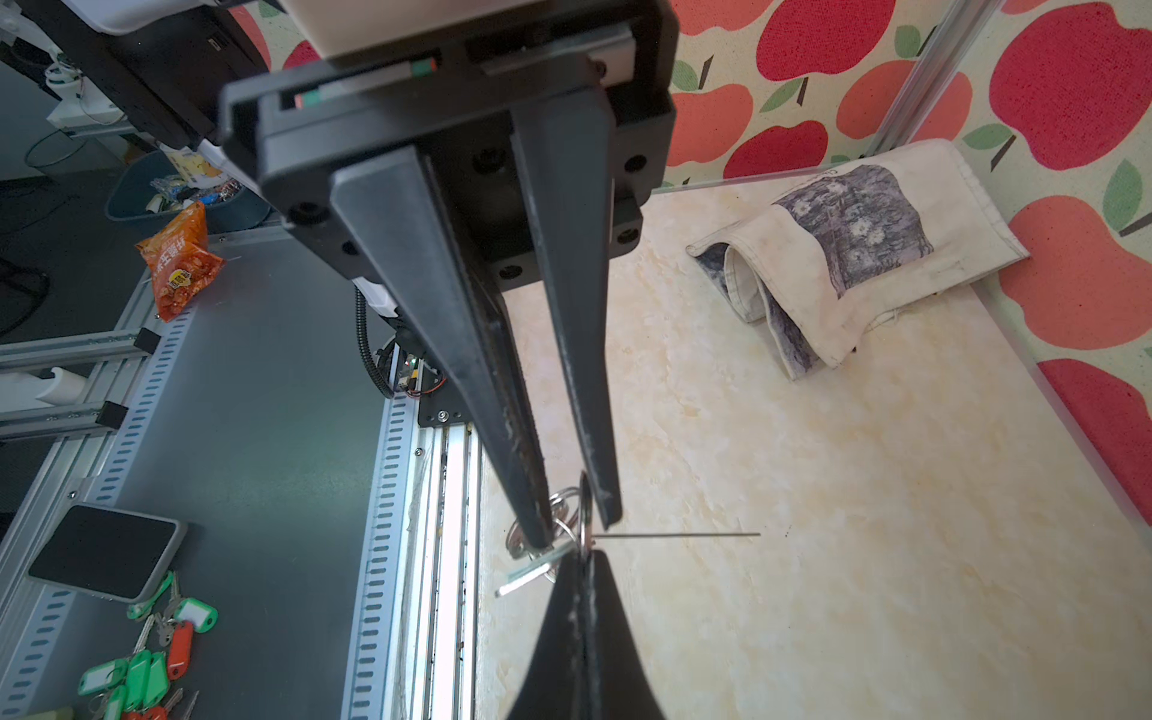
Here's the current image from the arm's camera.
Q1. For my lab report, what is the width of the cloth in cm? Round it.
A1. 20 centimeters

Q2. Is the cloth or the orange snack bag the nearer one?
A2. the cloth

